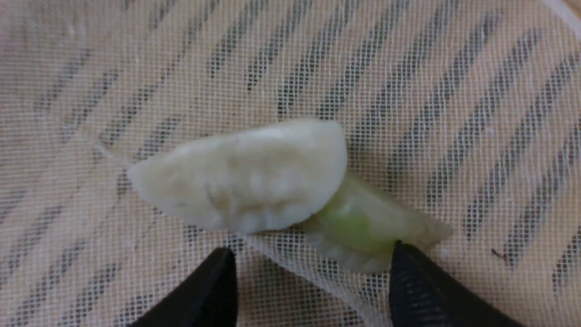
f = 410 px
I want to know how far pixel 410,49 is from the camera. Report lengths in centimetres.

Approximately 14.2 cm

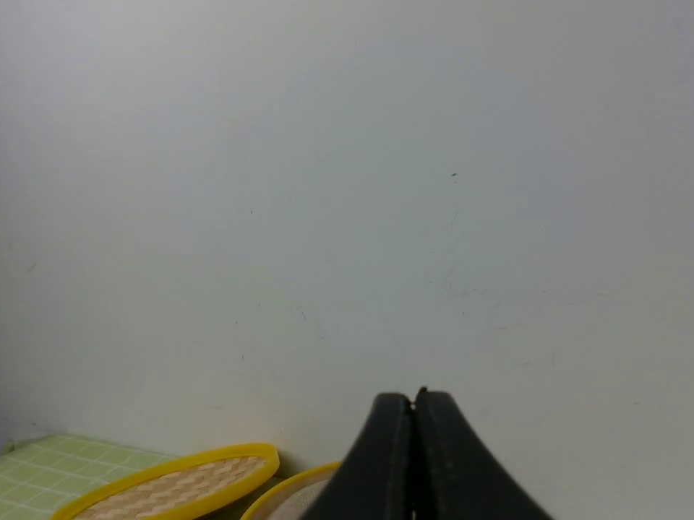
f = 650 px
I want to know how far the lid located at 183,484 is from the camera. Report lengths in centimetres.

Approximately 86.9 cm

